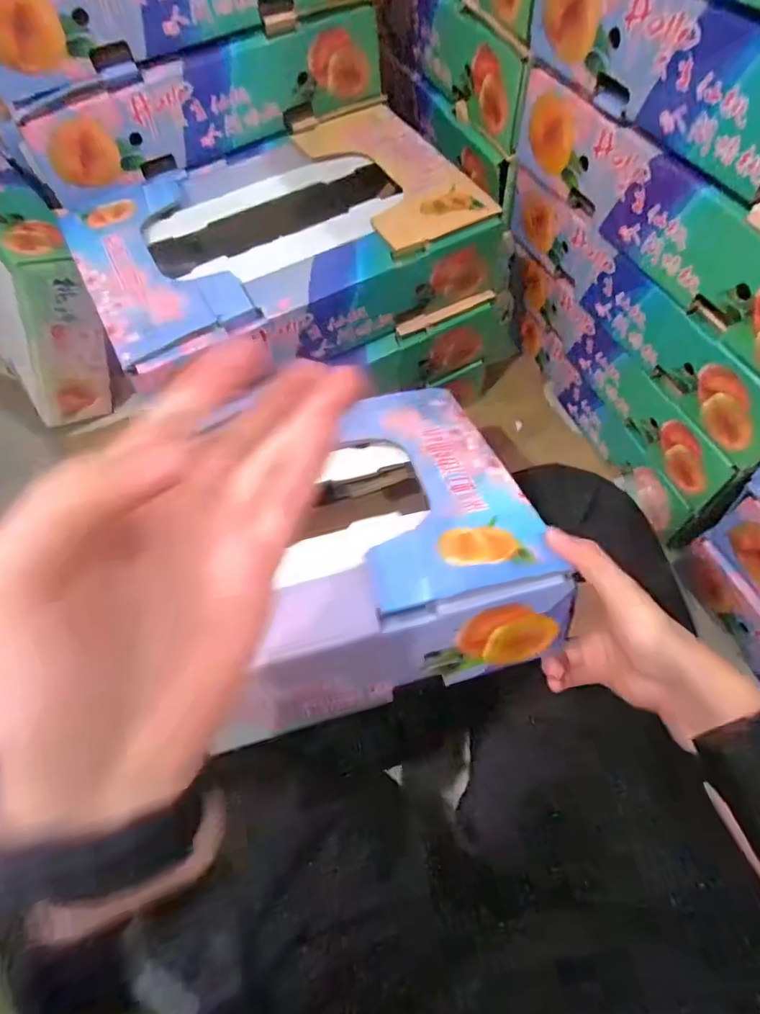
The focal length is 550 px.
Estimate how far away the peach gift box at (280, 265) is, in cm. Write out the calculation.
Edges: (107, 339), (498, 203)
Physical size ≈ 45.6 cm
Apparent size = √((498 - 107)² + (339 - 203)²) = 414 px
Depth = focal length × physical size / apparent size = 550 × 45.6 / 414 = 60.6 cm
